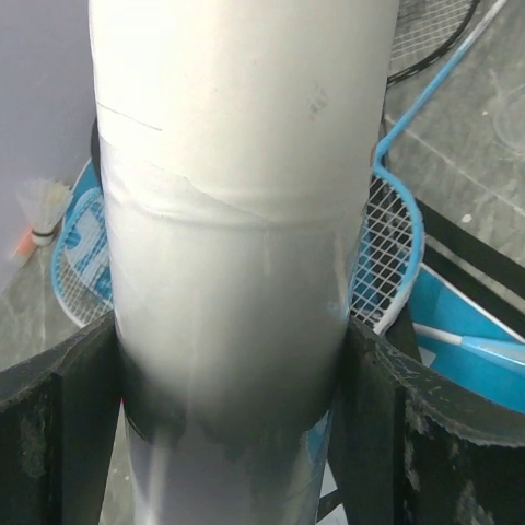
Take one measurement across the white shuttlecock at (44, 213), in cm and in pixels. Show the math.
Actual size ≈ 8.5 cm
Endpoints: (44, 179), (44, 245)
Size in the image = 245 - 179 = 66 px
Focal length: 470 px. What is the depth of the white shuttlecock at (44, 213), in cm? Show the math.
Distance = focal length × actual size / size in the image = 470 × 8.5 / 66 = 60.5 cm
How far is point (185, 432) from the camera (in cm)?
11.5
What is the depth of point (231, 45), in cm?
8.0
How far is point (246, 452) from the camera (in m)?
0.117
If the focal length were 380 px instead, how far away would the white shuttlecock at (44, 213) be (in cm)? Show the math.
Distance = focal length × actual size / size in the image = 380 × 8.5 / 66 = 48.9 cm
